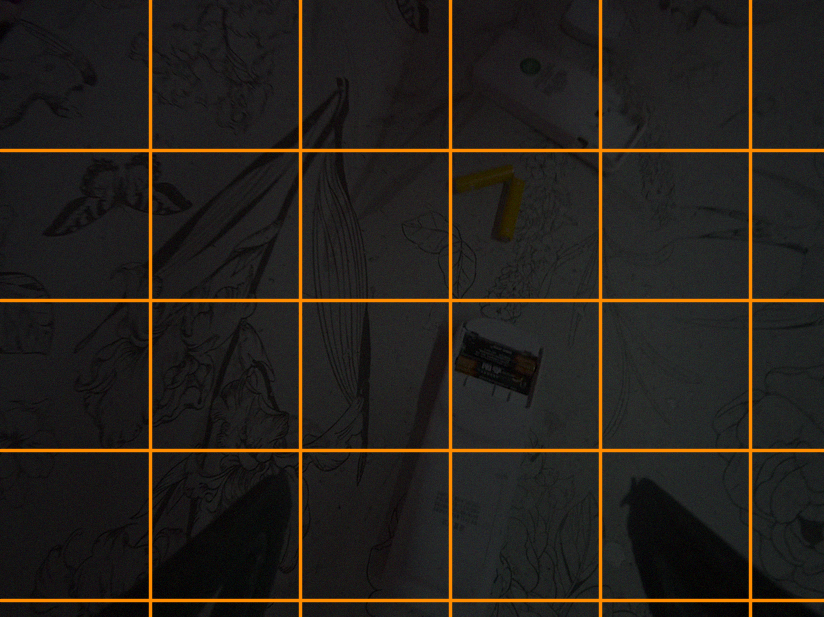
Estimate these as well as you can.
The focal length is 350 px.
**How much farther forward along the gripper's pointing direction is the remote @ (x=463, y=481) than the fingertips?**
roughly 0.07 m

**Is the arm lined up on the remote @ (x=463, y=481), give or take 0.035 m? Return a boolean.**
false

